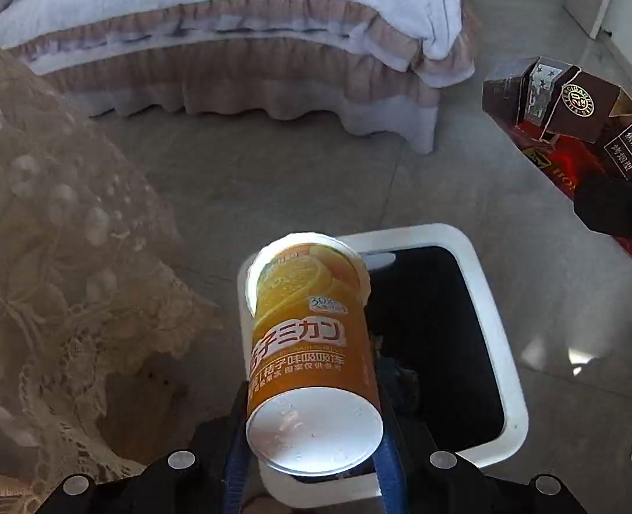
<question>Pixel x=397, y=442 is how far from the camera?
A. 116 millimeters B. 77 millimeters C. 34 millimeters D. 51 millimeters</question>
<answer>B</answer>
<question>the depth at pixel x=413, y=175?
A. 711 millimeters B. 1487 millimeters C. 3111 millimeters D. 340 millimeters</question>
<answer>A</answer>
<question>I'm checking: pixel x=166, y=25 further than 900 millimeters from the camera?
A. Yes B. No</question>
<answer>B</answer>
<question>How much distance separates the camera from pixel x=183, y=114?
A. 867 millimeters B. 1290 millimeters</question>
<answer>A</answer>
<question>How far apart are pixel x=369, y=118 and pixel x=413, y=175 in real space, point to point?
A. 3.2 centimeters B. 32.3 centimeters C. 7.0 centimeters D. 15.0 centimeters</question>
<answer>D</answer>
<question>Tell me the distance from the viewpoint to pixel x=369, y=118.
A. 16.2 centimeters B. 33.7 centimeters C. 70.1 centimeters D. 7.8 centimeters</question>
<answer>C</answer>
